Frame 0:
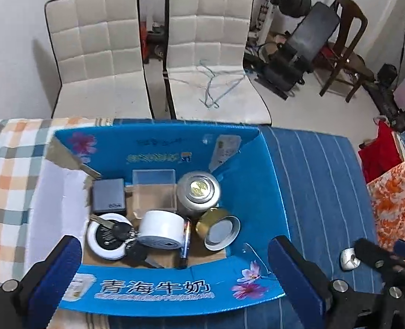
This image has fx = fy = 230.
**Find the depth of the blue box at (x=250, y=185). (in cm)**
Seen from the camera, the blue box at (x=250, y=185) lies at a depth of 34.6 cm.

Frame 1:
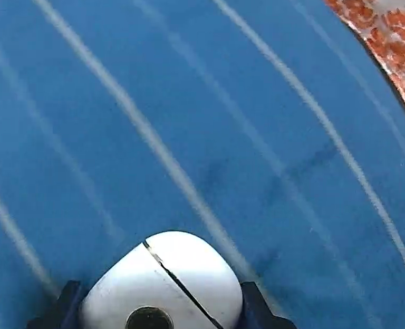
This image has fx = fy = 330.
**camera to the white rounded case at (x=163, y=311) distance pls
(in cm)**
The distance between the lens and the white rounded case at (x=163, y=311) is 8.9 cm.

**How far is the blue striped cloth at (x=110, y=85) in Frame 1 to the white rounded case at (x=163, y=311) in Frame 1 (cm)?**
The distance from the blue striped cloth at (x=110, y=85) in Frame 1 to the white rounded case at (x=163, y=311) in Frame 1 is 8.9 cm.

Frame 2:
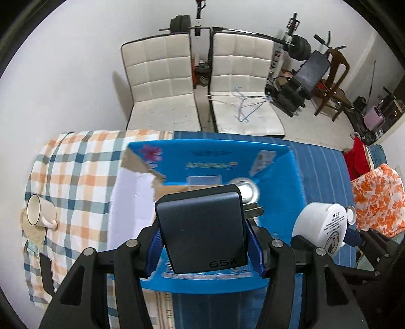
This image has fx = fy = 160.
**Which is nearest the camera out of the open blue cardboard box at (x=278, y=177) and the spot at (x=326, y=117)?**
Checking the open blue cardboard box at (x=278, y=177) against the spot at (x=326, y=117), the one with less depth is the open blue cardboard box at (x=278, y=177).

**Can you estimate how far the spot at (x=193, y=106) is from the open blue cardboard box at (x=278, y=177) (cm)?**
The direct distance between the open blue cardboard box at (x=278, y=177) and the spot at (x=193, y=106) works out to 72.4 cm.

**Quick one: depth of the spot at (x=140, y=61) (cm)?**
The range from the camera to the spot at (x=140, y=61) is 65.8 cm.

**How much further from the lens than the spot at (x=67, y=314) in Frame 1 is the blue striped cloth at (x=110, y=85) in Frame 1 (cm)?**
The distance from the camera to the blue striped cloth at (x=110, y=85) in Frame 1 minus the distance to the spot at (x=67, y=314) in Frame 1 comes out to 4.2 cm.

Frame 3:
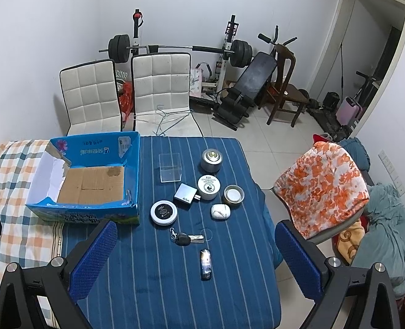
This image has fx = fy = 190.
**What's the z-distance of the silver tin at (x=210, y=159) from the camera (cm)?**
Looking through the camera, the silver tin at (x=210, y=159) is about 60.2 cm away.

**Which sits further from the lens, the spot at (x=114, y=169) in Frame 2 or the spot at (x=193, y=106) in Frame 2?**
Between the spot at (x=193, y=106) in Frame 2 and the spot at (x=114, y=169) in Frame 2, the object deeper in the scene is the spot at (x=193, y=106) in Frame 2.

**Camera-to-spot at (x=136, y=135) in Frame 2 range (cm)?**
The spot at (x=136, y=135) in Frame 2 has a depth from the camera of 40.1 cm.

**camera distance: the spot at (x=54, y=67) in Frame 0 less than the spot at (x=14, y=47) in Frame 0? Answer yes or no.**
No

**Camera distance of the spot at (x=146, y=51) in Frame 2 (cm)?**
The spot at (x=146, y=51) in Frame 2 sits 62.2 cm from the camera.

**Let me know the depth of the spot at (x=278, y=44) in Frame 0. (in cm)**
The image puts the spot at (x=278, y=44) in Frame 0 at a depth of 153.5 cm.

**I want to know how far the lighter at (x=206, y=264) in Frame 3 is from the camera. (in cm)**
The distance between the camera and the lighter at (x=206, y=264) in Frame 3 comes out to 43.0 cm.

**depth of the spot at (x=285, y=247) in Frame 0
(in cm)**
The spot at (x=285, y=247) in Frame 0 lies at roughly 9.8 cm from the camera.

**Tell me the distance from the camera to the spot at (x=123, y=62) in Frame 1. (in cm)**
The camera is separated from the spot at (x=123, y=62) in Frame 1 by 12.8 cm.

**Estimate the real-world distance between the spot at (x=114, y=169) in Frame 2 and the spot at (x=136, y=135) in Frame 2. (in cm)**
The estimated distance from the spot at (x=136, y=135) in Frame 2 to the spot at (x=114, y=169) in Frame 2 is 11.7 cm.

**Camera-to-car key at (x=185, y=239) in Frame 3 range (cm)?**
Seen from the camera, the car key at (x=185, y=239) in Frame 3 lies at a depth of 46.5 cm.

